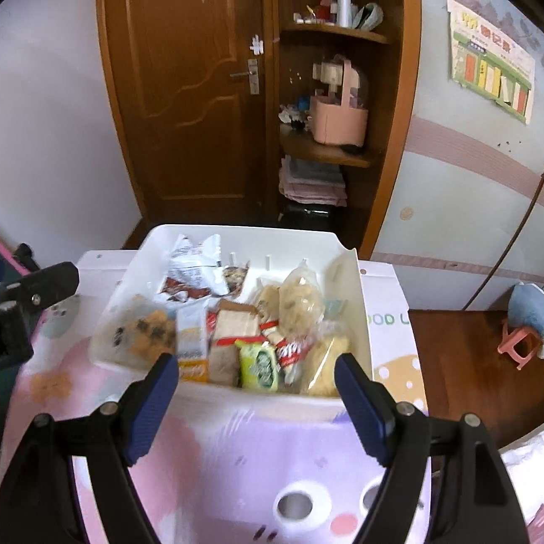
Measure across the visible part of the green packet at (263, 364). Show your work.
Physical span ≈ 4.2 cm
Endpoints: (240, 368), (276, 362)
Span in pixels = √((276 - 240)² + (368 - 362)²) = 36 px
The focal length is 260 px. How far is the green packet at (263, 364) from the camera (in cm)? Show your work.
Depth = focal length · physical span / span in pixels = 260 · 4.2 / 36 = 30.3 cm
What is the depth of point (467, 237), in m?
0.760
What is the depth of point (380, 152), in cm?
61.7
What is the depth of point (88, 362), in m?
0.331
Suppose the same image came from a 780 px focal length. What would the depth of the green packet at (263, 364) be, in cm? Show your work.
Depth = focal length · physical span / span in pixels = 780 · 4.2 / 36 = 91.0 cm
